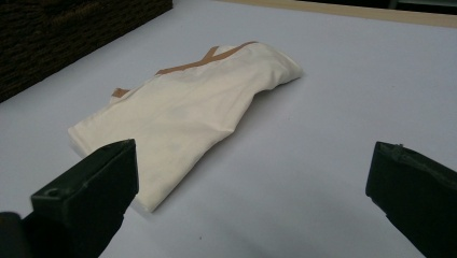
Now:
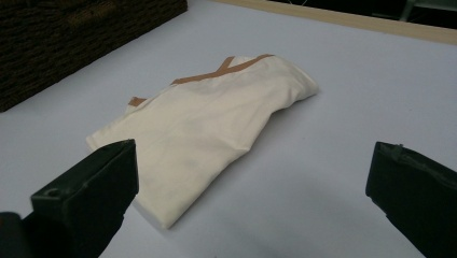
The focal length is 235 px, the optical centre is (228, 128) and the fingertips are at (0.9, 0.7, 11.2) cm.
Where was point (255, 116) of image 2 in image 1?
[239, 99]
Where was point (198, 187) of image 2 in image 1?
[182, 169]
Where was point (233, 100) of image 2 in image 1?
[217, 86]
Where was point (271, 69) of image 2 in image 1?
[254, 54]
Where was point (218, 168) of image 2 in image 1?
[202, 150]
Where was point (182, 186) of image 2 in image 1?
[165, 169]
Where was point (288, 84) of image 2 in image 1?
[271, 66]
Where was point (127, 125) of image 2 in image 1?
[111, 115]
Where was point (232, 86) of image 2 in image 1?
[216, 73]
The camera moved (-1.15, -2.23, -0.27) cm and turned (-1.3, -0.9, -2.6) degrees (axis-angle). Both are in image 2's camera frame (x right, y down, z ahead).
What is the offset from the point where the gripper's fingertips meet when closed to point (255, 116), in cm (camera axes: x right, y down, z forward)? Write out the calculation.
In image 1: (239, 99)
Lens distortion: small
Without the rotation = (239, 99) rotated by (1.3, 0.9, 2.6) degrees = (244, 94)
Parallax in y = 94 - 116 = -22 px
Pixels from centre = 94 - 128 = -34 px
Depth = (focal length * move down - pixels from centre * move ahead) / parallax = (235 * (-2.23) - (-34) * (-0.27)) / (-22) = (-524.05 - 9.18) / (-22) = -533.23 / (-22) = 24.2 cm
Right of the camera = (x - centre x) * depth / focal length = (255 - 228) * 24.2 / 235 = 2.8 cm
Down from the camera = (y - centre y) * depth / focal length = (116 - 128) * 24.2 / 235 = -1.2 cm
From the fingertips = (right, down, depth) - fingertips = (2.8, -1.2, 24.2) - (0.9, 0.7, 11.2) = (1.9, -1.9, 13.0) cm
Would the fingertips close on that exact spot? no
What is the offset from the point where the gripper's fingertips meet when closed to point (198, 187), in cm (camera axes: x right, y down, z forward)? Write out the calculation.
In image 1: (182, 169)
Lens distortion: small
Without the rotation = (182, 169) rotated by (1.3, 0.9, 2.6) degrees = (184, 161)
Parallax in y = 161 - 187 = -26 px
Pixels from centre = 161 - 128 = 33 px
Depth = (focal length * move down - pixels from centre * move ahead) / parallax = (235 * (-2.23) - 33 * (-0.27)) / (-26) = (-524.05 - (-8.91)) / (-26) = -515.14 / (-26) = 19.8 cm
Right of the camera = (x - centre x) * depth / focal length = (198 - 228) * 19.8 / 235 = -2.5 cm
Down from the camera = (y - centre y) * depth / focal length = (187 - 128) * 19.8 / 235 = 5.0 cm
From the fingertips = (right, down, depth) - fingertips = (-2.5, 5.0, 19.8) - (0.9, 0.7, 11.2) = (-3.4, 4.3, 8.6) cm
Would the fingertips close on that exact spot? no
